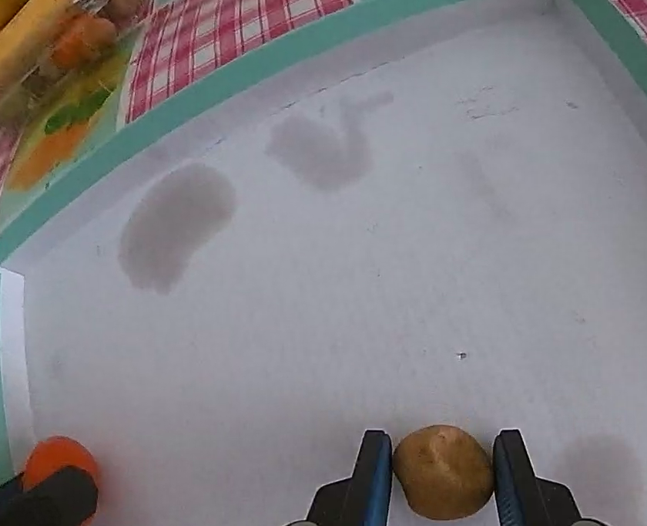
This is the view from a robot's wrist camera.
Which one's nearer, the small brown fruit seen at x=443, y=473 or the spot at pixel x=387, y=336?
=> I'd say the small brown fruit seen at x=443, y=473.
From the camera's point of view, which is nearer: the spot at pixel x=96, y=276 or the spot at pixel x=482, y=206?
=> The spot at pixel x=482, y=206, I think.
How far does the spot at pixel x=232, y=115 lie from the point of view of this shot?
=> Estimated at 7.1 inches.
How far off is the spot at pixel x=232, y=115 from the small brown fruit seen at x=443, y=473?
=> It's about 5.9 inches.
